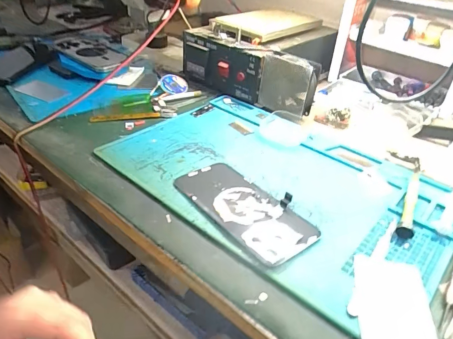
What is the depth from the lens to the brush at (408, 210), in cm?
39.1
